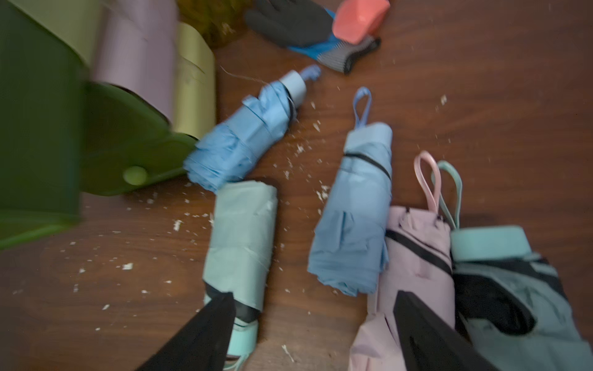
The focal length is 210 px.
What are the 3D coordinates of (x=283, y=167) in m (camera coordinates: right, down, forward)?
(-0.029, -0.025, 0.284)

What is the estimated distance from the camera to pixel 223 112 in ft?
1.13

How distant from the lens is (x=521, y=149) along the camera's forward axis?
22.2 cm

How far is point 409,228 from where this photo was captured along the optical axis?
0.640ft

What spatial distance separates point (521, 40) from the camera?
0.882ft

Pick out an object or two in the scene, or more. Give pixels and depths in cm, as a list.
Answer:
- teal umbrella [513,282]: 15.1 cm

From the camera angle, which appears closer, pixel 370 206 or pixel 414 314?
pixel 414 314

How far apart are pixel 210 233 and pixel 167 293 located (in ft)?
0.27

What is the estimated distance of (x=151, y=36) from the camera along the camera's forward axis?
0.755 feet

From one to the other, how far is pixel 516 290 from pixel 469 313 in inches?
1.41

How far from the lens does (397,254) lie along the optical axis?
0.605 feet

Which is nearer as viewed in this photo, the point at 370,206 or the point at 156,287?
the point at 370,206

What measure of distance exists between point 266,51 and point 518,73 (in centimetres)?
36.4

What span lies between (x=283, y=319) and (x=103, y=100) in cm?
26.0

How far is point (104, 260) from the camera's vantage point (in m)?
0.30

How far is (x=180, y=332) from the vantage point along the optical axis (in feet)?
0.23

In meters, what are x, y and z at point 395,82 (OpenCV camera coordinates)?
(0.127, -0.136, 0.289)

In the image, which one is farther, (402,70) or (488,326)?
(402,70)
